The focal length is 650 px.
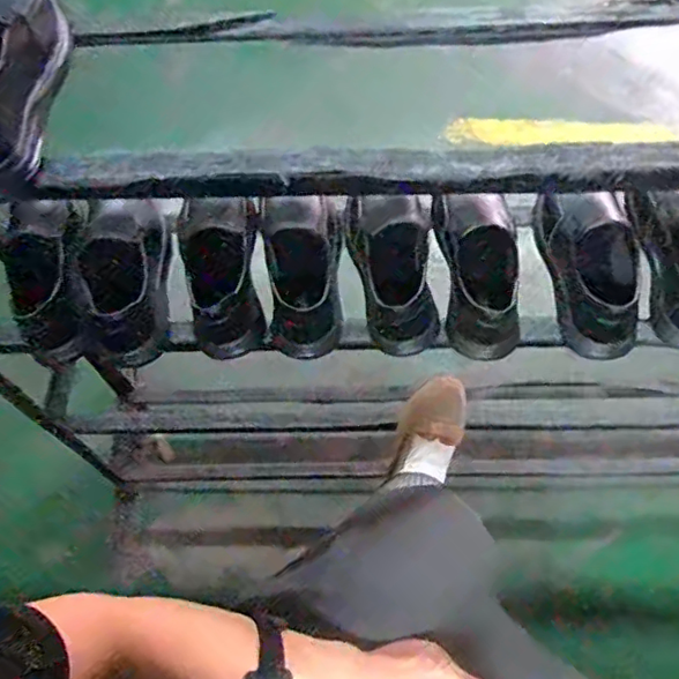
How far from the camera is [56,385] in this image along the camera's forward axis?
3.449 feet

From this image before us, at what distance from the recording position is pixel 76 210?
80.0 centimetres

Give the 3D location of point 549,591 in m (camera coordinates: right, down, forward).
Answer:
(0.451, 0.543, 1.409)

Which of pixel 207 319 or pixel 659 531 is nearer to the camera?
pixel 207 319

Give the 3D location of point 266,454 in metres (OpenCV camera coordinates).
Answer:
(-0.163, 0.255, 1.455)

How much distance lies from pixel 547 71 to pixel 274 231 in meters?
1.766

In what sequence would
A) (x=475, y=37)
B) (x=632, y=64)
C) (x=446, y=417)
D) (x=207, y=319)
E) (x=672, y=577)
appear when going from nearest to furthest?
(x=475, y=37), (x=207, y=319), (x=446, y=417), (x=672, y=577), (x=632, y=64)

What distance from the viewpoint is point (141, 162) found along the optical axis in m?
0.553

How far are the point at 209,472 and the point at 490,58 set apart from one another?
1615mm

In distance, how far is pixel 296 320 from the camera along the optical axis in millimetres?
781

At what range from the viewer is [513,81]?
2.215 metres

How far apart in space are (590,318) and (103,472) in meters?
1.083

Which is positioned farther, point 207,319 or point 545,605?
point 545,605

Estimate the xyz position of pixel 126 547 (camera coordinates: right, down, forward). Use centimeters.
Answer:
(-46.5, 45.5, 142.8)

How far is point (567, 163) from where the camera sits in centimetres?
53.1

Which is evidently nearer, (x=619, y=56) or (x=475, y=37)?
(x=475, y=37)

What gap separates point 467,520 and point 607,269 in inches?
13.51

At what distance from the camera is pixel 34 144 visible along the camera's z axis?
0.544m

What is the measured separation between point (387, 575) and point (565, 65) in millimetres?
2008

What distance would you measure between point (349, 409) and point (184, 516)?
43.9 centimetres

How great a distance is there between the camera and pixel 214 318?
0.751m

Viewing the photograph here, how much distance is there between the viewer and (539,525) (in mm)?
1399

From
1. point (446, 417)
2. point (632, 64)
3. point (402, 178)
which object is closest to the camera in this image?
point (402, 178)
